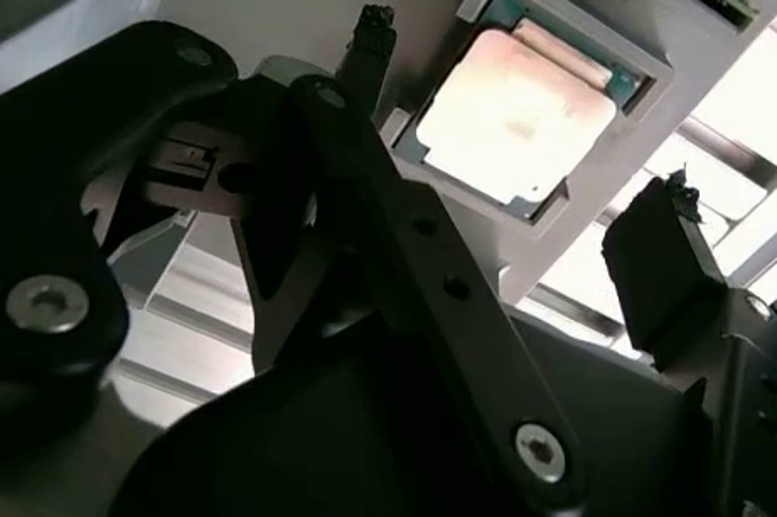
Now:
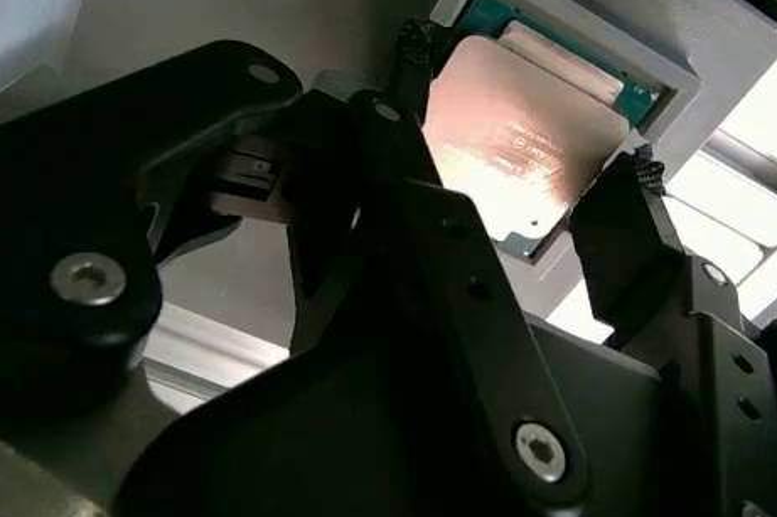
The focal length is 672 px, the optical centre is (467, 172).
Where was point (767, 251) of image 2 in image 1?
[732, 224]
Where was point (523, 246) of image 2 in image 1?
[524, 209]
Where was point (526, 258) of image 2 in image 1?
[527, 219]
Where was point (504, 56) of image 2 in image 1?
[516, 47]
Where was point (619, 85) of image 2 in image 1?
[608, 73]
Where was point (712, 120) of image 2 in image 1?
[685, 107]
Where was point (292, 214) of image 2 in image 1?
moved
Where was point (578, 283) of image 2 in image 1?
[570, 246]
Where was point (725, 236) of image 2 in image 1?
hidden
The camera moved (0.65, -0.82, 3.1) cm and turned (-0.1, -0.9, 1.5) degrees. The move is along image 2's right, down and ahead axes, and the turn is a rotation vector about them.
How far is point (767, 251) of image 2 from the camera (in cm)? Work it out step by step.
In image 1: (732, 224)
Lens distortion: small
Corrected for the turn = (732, 224) rotated by (0.1, 0.9, -1.5) degrees = (746, 216)
Parallax in y = 216 - 251 = -35 px
Pixels from centre = 216 - 172 = 44 px
Depth = (focal length * move down - pixels from centre * move ahead) / parallax = (672 * (-0.82) - 44 * 3.1) / (-35) = (-551.04 - 136.4) / (-35) = -687.44 / (-35) = 19.6 cm
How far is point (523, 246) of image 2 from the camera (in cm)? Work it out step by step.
In image 1: (524, 209)
Lens distortion: small
Corrected for the turn = (524, 209) rotated by (0.1, 0.9, -1.5) degrees = (536, 206)
Parallax in y = 206 - 246 = -40 px
Pixels from centre = 206 - 172 = 34 px
Depth = (focal length * move down - pixels from centre * move ahead) / parallax = (672 * (-0.82) - 34 * 3.1) / (-40) = (-551.04 - 105.4) / (-40) = -656.44 / (-40) = 16.4 cm
